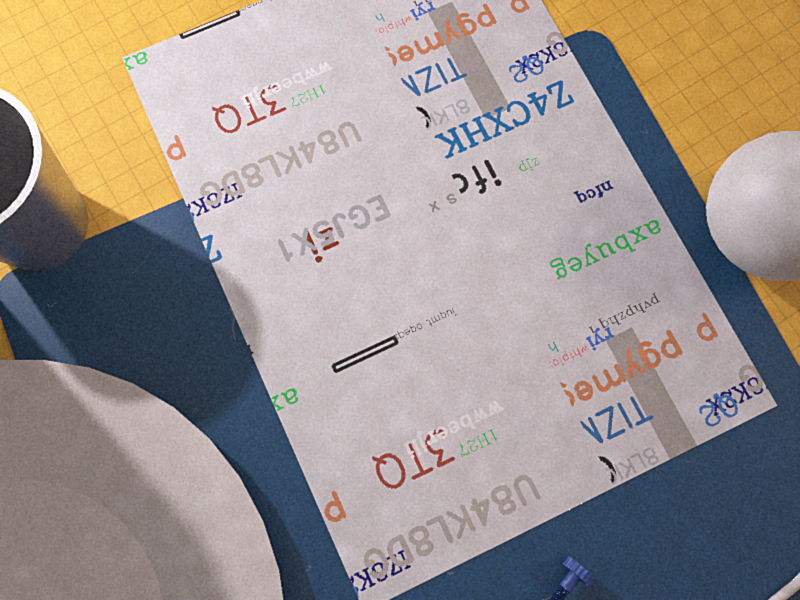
Question: Any idea how far pixel (712, 401) is from pixel (772, 546)?
a. 2.7 inches b. 1.5 inches
Answer: a

Question: So how far away from us is pixel (644, 441) in this picture?
a. 8.5 inches b. 4.8 inches c. 15.1 inches
Answer: c

Question: Depth reading at pixel (135, 181)?
a. 16.3 inches b. 7.6 inches c. 3.6 inches d. 1.7 inches
Answer: a

Question: How far does pixel (147, 519) lie from the point of view of this shot?
a. 20.3 inches b. 10.4 inches c. 7.4 inches d. 14.5 inches
Answer: d

Question: In this picture, how far from the camera is pixel (254, 4)?
a. 17.2 inches b. 27.8 inches c. 45.0 inches d. 10.7 inches
Answer: a

Question: What distance separates pixel (772, 546) from the camera?
a. 14.7 inches b. 7.3 inches
Answer: a

Question: Find the distance between pixel (135, 181) and pixel (254, 4).
a. 2.7 inches b. 1.1 inches c. 4.4 inches d. 1.7 inches
Answer: c

